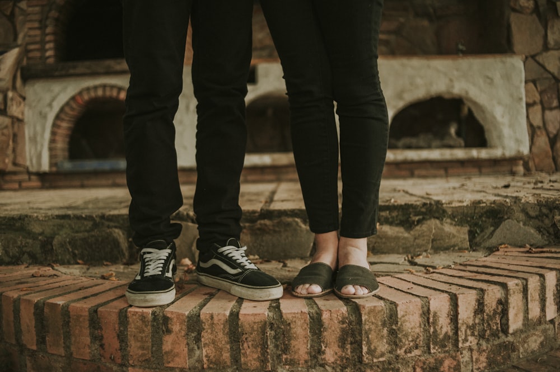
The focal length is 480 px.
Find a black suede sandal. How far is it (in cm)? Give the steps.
Pixel: (355, 279)
Edges: (336, 279), (378, 284)
Size in pixels = √((378 − 336)² + (284 − 279)²) = 42 px
Real size ≈ 9.1 cm
Depth = focal length × real size ÷ size in pixels = 480 × 9.1 ÷ 42 = 104.0 cm
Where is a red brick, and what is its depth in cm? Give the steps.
Pixel: (510, 295)
Edges: (442, 269), (523, 311)
Size in pixels = √((523 − 442)² + (311 − 269)²) = 91 px
Real size ≈ 19.9 cm
Depth = focal length × real size ÷ size in pixels = 480 × 19.9 ÷ 91 = 105.0 cm
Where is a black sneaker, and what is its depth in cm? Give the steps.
Pixel: (237, 273)
Edges: (200, 255), (281, 295)
Size in pixels = √((281 − 200)² + (295 − 255)²) = 90 px
Real size ≈ 20.1 cm
Depth = focal length × real size ÷ size in pixels = 480 × 20.1 ÷ 90 = 107.2 cm
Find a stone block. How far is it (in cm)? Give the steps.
Pixel: (91, 246)
Edges: (52, 249), (127, 244)
Size in pixels = √((127 − 52)² + (249 − 244)²) = 75 px
Real size ≈ 22.2 cm
Depth = focal length × real size ÷ size in pixels = 480 × 22.2 ÷ 75 = 142.1 cm
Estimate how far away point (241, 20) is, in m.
1.076
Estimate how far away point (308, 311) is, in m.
0.947
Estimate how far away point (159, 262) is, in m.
1.043
